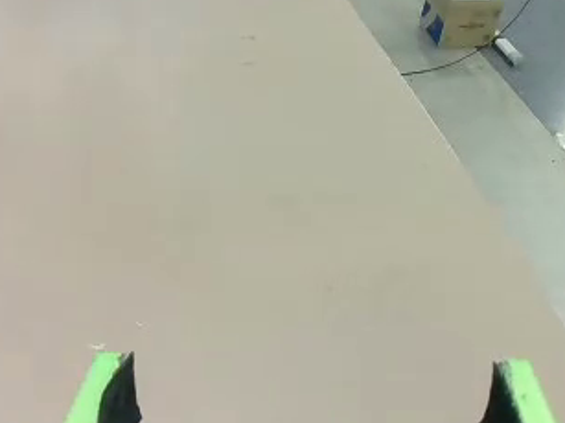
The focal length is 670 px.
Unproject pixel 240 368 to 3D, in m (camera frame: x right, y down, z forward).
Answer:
(-0.035, 0.132, 0.542)

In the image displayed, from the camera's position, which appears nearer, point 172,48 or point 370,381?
point 370,381

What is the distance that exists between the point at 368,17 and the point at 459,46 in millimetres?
399

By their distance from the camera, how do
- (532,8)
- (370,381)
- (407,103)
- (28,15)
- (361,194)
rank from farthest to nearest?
(532,8), (28,15), (407,103), (361,194), (370,381)

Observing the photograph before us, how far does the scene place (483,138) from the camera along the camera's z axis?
7.312ft

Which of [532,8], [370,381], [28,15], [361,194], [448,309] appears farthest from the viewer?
[532,8]

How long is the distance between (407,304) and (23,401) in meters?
0.350

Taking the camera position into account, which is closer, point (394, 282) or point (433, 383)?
point (433, 383)

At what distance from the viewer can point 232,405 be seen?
51.9 centimetres

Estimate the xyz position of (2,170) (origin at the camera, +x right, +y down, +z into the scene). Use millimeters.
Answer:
(-306, -42, 675)

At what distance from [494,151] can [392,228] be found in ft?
5.477

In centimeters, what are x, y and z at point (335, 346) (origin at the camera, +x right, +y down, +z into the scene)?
(4.6, 11.8, 56.5)

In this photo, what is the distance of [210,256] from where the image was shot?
2.040 ft

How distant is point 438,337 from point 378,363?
0.211ft

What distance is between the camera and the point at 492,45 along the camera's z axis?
2.659m

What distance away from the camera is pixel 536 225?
1.970 m

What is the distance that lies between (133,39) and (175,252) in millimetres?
376

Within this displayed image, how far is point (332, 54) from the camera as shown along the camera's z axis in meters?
0.869

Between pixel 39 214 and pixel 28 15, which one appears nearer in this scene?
pixel 39 214

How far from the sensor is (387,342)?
57.1 centimetres

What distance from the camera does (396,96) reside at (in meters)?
0.812

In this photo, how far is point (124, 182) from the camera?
26.59 inches

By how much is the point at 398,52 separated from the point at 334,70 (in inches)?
69.26
